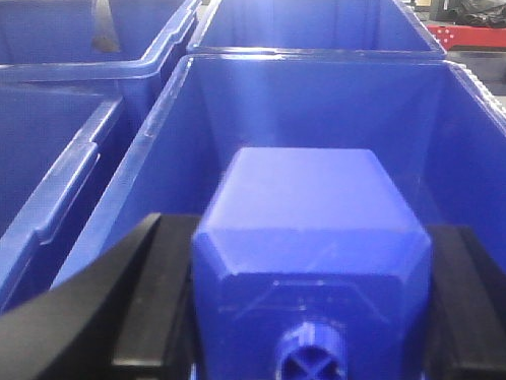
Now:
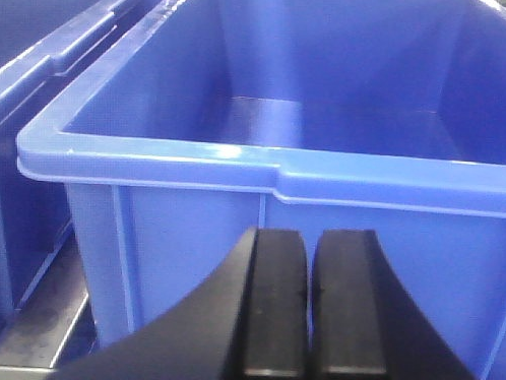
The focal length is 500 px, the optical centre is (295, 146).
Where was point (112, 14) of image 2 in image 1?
[95, 146]
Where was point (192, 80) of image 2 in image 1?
[179, 187]
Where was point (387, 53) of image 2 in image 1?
[370, 124]
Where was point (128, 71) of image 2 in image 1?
[112, 238]
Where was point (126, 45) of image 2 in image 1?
[109, 204]
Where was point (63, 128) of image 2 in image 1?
hidden
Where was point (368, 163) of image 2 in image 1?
hidden
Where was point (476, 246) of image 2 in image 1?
out of view
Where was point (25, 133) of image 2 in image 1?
hidden
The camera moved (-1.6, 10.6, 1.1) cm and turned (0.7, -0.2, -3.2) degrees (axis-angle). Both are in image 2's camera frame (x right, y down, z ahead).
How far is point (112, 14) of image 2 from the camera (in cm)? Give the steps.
In image 1: (95, 146)
Lens distortion: small
Without the rotation = (95, 146) rotated by (-0.7, 0.2, 3.2) degrees = (97, 141)
Parallax in y = 141 − 14 = 127 px
Pixels from centre = 141 − 146 = -5 px
Depth = (focal length × move down − pixels from centre × move ahead) ÷ parallax = (500 × 10.6 − (-5) × 1.1) ÷ 127 = (5300 − (-5.5)) ÷ 127 = 5305.5 ÷ 127 = 41.8 cm
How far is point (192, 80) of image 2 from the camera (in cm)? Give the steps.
In image 1: (179, 187)
Lens distortion: small
Without the rotation = (179, 187) rotated by (-0.7, 0.2, 3.2) degrees = (178, 187)
Parallax in y = 187 − 80 = 107 px
Pixels from centre = 187 − 146 = 41 px
Depth = (focal length × move down − pixels from centre × move ahead) ÷ parallax = (500 × 10.6 − 41 × 1.1) ÷ 107 = (5300 − 45.1) ÷ 107 = 5254.9 ÷ 107 = 49.1 cm
